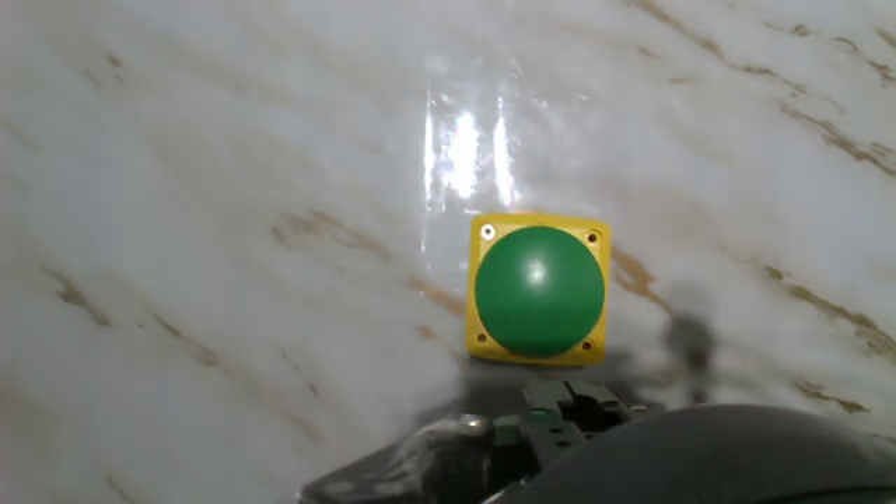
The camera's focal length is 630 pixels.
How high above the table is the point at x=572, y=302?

3.3 inches.

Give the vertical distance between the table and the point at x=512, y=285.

3.3 inches.

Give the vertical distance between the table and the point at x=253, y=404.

0.0 inches.

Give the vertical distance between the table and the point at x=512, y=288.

3.3 inches.

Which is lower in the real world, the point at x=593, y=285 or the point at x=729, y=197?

The point at x=729, y=197.

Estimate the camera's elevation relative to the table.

15.0 inches.

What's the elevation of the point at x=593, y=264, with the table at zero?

3.3 inches.

